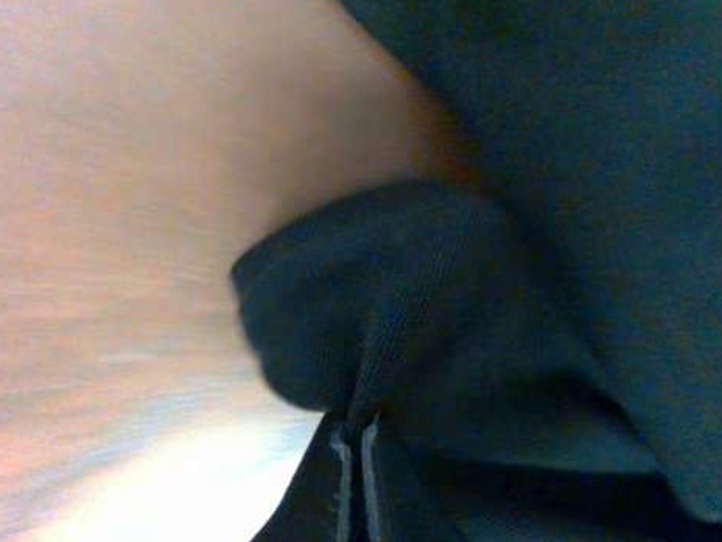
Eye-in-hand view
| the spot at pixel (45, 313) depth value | 6 inches |
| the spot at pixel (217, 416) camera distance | 6 inches |
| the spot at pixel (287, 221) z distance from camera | 6 inches |
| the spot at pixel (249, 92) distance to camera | 6 inches |
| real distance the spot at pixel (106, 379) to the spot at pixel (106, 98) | 4 inches |
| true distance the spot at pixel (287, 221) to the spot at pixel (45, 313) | 3 inches |
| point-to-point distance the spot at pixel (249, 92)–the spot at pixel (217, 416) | 4 inches |
